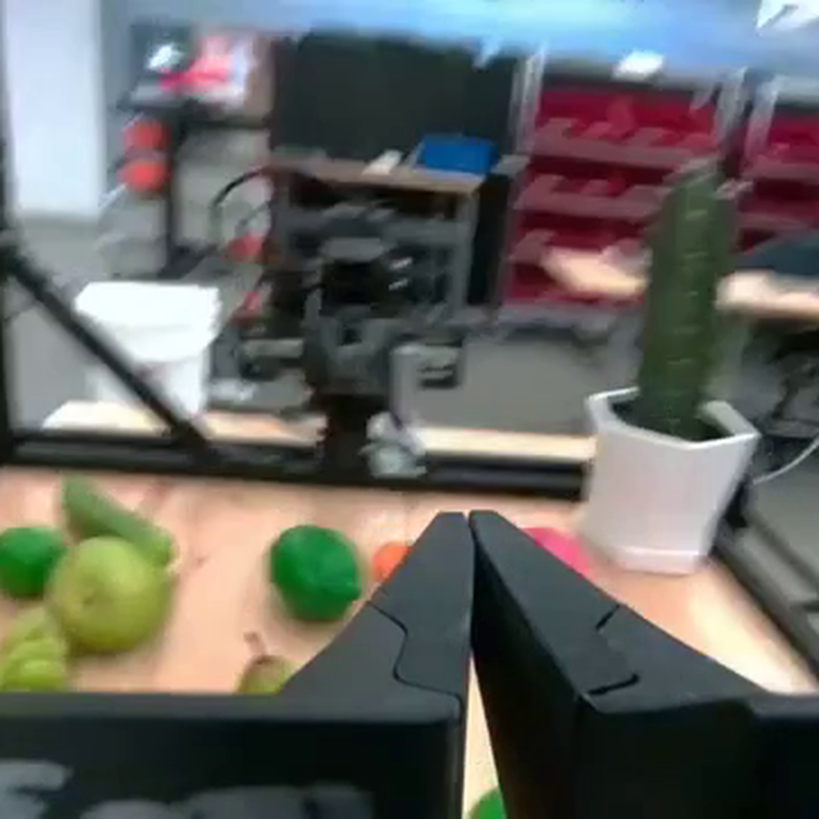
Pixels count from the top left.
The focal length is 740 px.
**Question:** To aim at the green apple at [108, 592], where should the TCP go, across and up or down in centimetres?
**Answer:** Getting the TCP in line with the green apple at [108, 592] takes 20.0 centimeters left and 22.7 centimeters down.

**Question:** What's the depth to the green apple at [108, 592] in centimetres?
**Answer:** In this image, the depth of the green apple at [108, 592] is roughly 48.8 centimeters.

